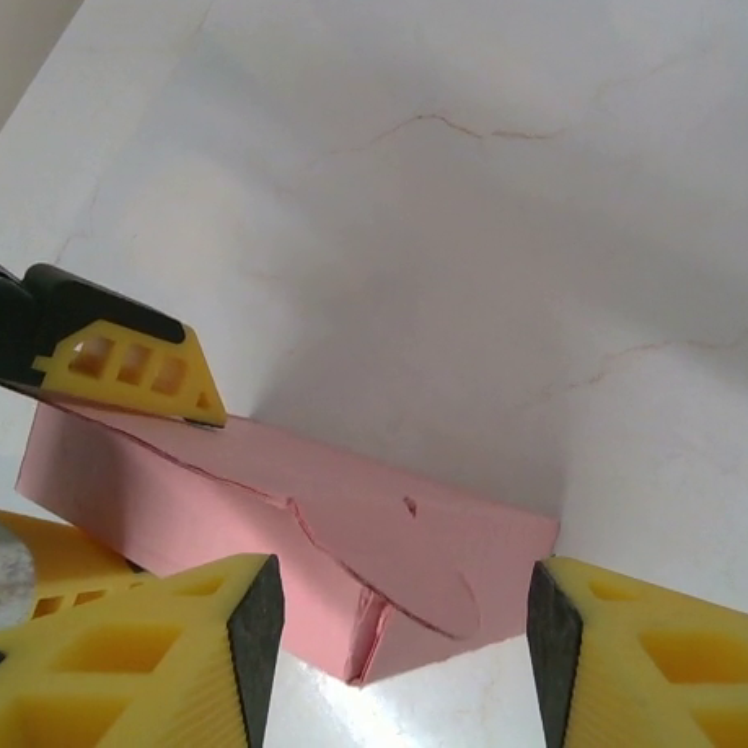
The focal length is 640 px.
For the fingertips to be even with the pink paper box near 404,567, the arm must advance 29mm.
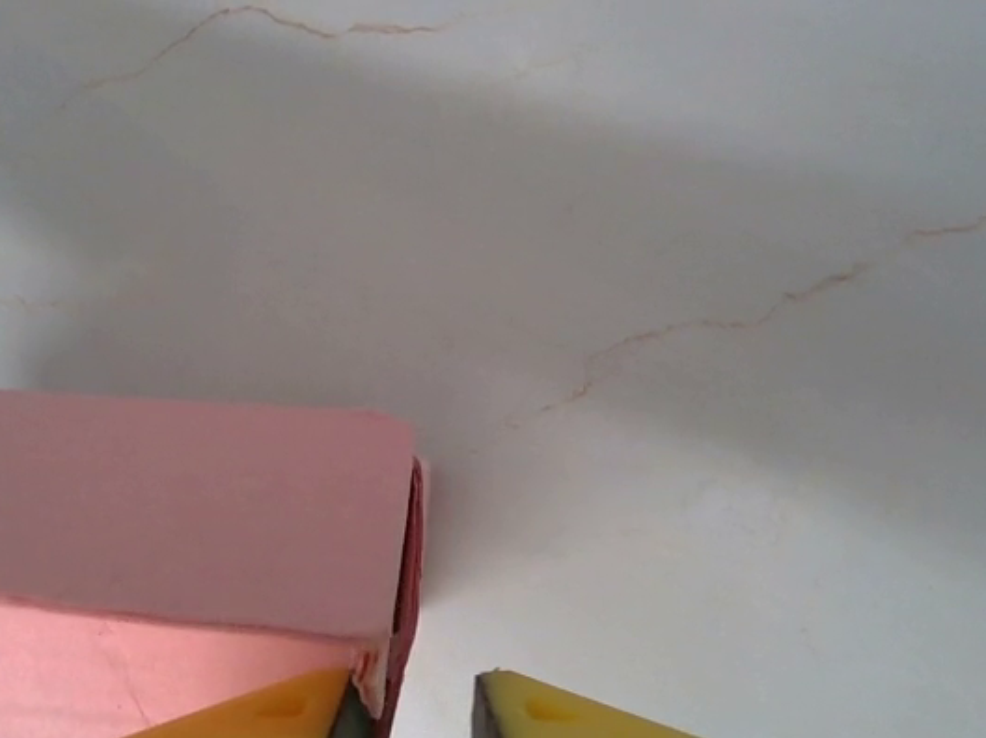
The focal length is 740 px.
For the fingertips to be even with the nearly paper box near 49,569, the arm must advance 12mm.
